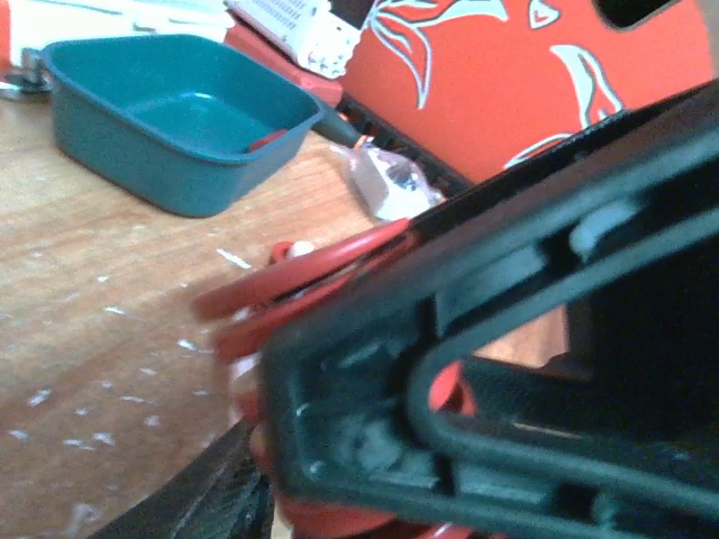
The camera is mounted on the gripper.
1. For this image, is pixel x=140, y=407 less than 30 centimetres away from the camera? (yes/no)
yes
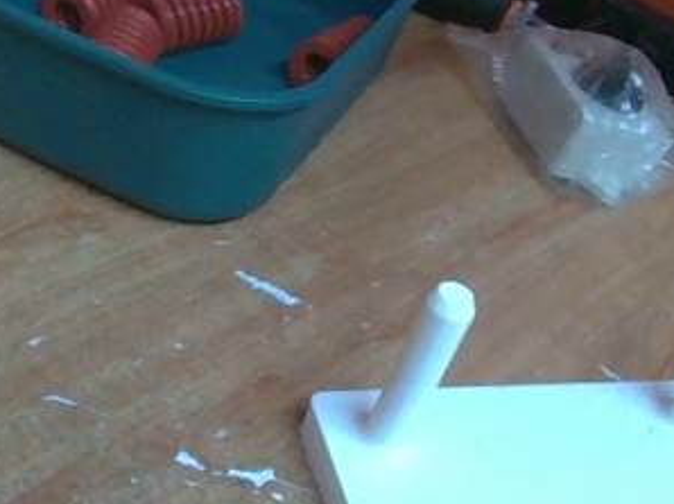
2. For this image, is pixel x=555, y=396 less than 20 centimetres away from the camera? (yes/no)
no
